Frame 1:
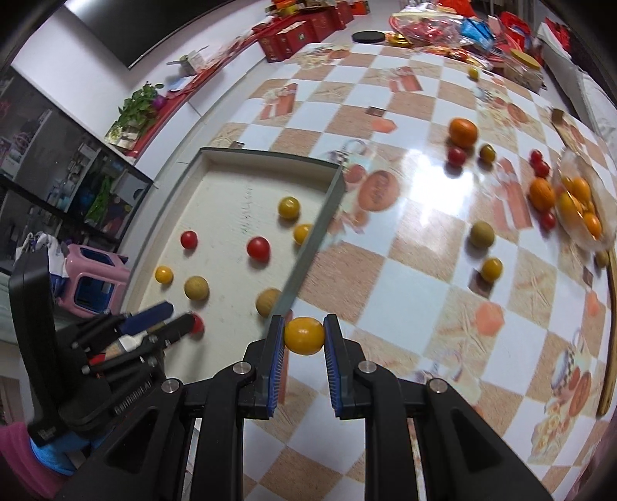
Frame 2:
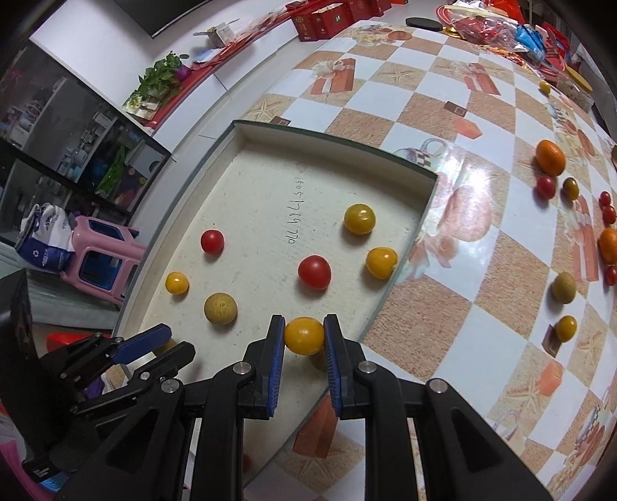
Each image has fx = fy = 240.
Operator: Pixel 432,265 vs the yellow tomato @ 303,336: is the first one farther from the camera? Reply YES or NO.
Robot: YES
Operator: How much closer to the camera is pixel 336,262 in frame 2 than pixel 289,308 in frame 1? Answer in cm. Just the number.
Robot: 3.9
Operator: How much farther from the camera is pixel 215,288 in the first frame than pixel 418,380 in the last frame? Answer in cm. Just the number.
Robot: 10.5
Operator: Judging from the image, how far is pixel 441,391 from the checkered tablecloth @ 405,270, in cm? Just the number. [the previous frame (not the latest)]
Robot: 14.4
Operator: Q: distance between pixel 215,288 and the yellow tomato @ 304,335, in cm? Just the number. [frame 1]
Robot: 16.0
